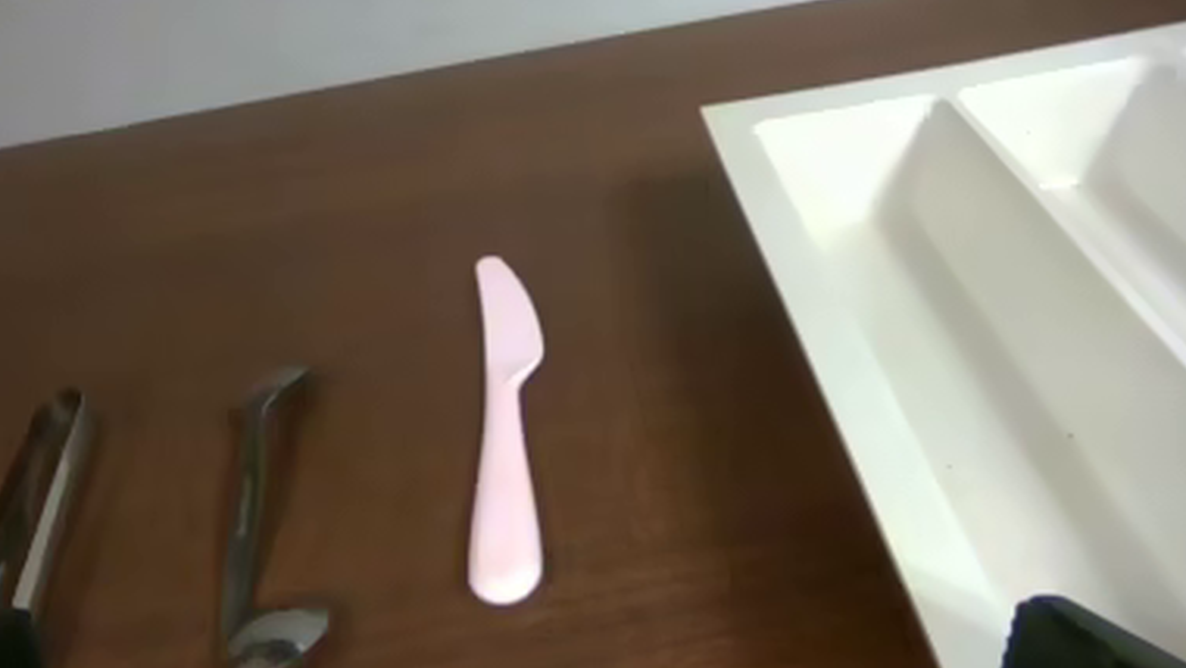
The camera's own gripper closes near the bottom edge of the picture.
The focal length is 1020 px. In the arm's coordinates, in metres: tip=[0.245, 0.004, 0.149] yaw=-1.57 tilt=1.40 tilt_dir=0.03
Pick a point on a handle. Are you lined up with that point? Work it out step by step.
Handle: pixel (504, 566)
Spot straight below the gripper: below the picture
Error right in the picture ≈ -0.034 m
Error up in the picture ≈ 0.140 m
Picture right, in the arm's axes = (cos(yaw), sin(yaw)) = (cos(-1.57), sin(-1.57)) = (0.001, -1.000)
Picture up, in the arm's axes = (-sin(yaw), cos(yaw)) = (1.000, 0.001)
Move = error right × picture right + error up × picture up = -0.034 × (0.001, -1.000) + 0.140 × (1.000, 0.001) = (0.140, 0.034) m
Target = tip + move = (0.245, 0.004) + (0.140, 0.034) = (0.385, 0.038) m
Length of the move = √(0.140² + 0.034²) = 0.144 m
Lined up (within 0.02 m)? 0.144 ≥ 0.02, so no
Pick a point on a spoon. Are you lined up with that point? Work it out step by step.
Spoon: pixel (282, 635)
Spot straight below the gripper: below the picture
Error right in the picture ≈ -0.098 m
Error up in the picture ≈ 0.121 m
Picture right, in the arm's axes = (cos(yaw), sin(yaw)) = (cos(-1.57), sin(-1.57)) = (0.001, -1.000)
Picture up, in the arm's axes = (-sin(yaw), cos(yaw)) = (1.000, 0.001)
Move = error right × picture right + error up × picture up = -0.098 × (0.001, -1.000) + 0.121 × (1.000, 0.001) = (0.121, 0.098) m
Target = tip + move = (0.245, 0.004) + (0.121, 0.098) = (0.366, 0.102) m
Length of the move = √(0.121² + 0.098²) = 0.156 m
Lined up (within 0.02 m)? 0.156 ≥ 0.02, so no
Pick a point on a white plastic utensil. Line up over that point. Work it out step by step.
White plastic utensil: pixel (504, 501)
Spot straight below the gripper: below the picture
Error right in the picture ≈ -0.034 m
Error up in the picture ≈ 0.166 m
Picture right, in the arm's axes = (cos(yaw), sin(yaw)) = (cos(-1.57), sin(-1.57)) = (0.001, -1.000)
Picture up, in the arm's axes = (-sin(yaw), cos(yaw)) = (1.000, 0.001)
Move = error right × picture right + error up × picture up = -0.034 × (0.001, -1.000) + 0.166 × (1.000, 0.001) = (0.166, 0.034) m
Target = tip + move = (0.245, 0.004) + (0.166, 0.034) = (0.411, 0.038) m
Length of the move = √(0.166² + 0.034²) = 0.169 m
Lined up before the move (within 0.02 m)? 0.169 ≥ 0.02, so no
